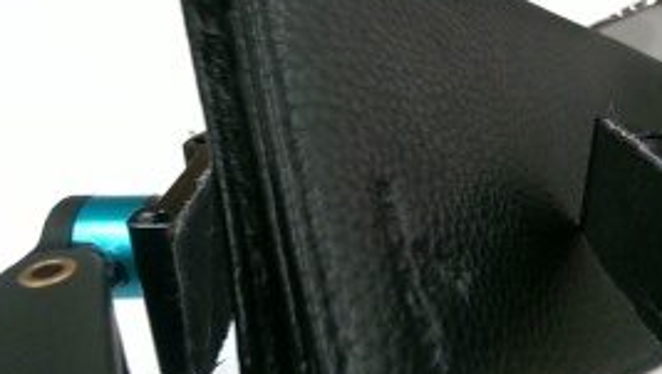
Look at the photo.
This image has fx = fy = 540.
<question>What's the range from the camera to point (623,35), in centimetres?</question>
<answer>The camera is 18.6 cm from point (623,35).</answer>
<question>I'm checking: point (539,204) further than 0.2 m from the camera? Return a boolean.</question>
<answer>false</answer>
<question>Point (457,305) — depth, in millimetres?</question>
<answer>About 85 mm.</answer>
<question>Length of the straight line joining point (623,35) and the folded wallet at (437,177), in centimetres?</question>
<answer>~14.0 cm</answer>
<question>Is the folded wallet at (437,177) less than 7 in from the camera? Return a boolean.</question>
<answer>true</answer>
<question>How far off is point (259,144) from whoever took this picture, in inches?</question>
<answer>Maybe 2.9 in.</answer>
